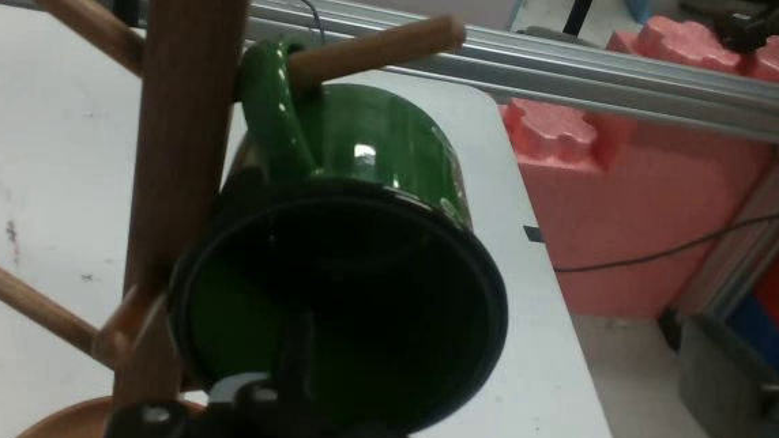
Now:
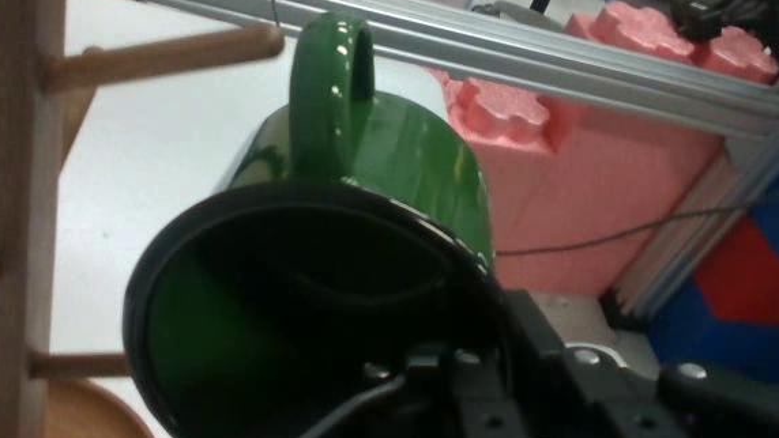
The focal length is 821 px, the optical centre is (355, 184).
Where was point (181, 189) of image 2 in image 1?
hidden
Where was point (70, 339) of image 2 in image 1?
hidden
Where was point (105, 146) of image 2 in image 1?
hidden
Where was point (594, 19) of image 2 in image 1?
[636, 35]
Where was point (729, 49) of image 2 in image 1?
[775, 58]
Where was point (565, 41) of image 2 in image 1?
[609, 57]
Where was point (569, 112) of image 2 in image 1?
[618, 129]
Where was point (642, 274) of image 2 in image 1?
[701, 289]
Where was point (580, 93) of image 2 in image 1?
[630, 107]
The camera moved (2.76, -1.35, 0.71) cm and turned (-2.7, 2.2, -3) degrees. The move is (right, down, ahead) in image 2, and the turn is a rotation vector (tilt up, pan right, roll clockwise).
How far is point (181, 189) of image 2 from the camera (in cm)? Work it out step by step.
Same point in image 1: hidden, so can't triangulate
Depth by eye ~ 58.5 cm
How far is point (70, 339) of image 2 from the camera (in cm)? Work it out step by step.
Same point in image 1: hidden, so can't triangulate
Depth by eye ~ 46.9 cm
